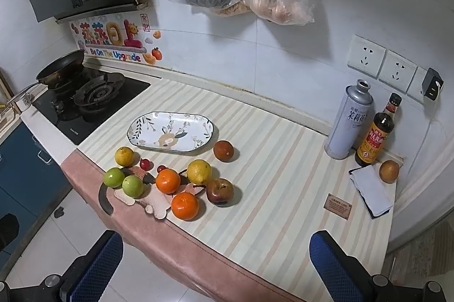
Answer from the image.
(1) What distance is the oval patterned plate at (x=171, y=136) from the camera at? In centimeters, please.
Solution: Roughly 68.8 cm.
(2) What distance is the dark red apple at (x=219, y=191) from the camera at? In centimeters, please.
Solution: Roughly 50.8 cm.
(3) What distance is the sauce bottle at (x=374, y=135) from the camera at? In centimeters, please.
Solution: Roughly 49.3 cm.
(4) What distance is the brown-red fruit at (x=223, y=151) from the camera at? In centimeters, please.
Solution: Roughly 59.2 cm.
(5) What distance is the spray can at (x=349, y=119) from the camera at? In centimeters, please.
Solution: Roughly 49.1 cm.
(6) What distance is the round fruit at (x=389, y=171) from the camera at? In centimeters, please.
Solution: Roughly 51.2 cm.
